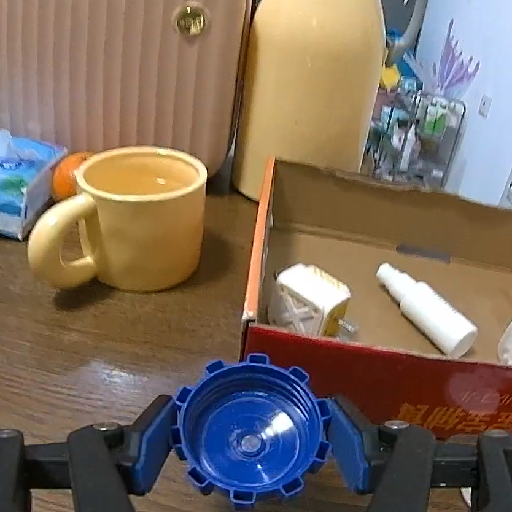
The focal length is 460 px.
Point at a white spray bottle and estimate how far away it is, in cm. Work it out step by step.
Location: (425, 307)
Edges: (411, 322), (437, 292)
Size in pixels = sqrt((437 - 411)^2 + (322 - 292)^2) = 40 px
True size ≈ 3.0 cm
Distance from the camera = focal length * true size / size in pixels = 460 * 3.0 / 40 = 34.5 cm
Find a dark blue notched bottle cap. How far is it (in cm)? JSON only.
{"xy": [251, 430], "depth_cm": 15.0}
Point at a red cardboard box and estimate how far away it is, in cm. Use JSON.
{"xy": [439, 391], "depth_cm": 22.1}
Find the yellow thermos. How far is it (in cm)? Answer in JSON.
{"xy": [317, 61], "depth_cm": 38.2}
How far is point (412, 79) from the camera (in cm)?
210.6
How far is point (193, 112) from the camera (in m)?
0.41
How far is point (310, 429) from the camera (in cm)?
14.5
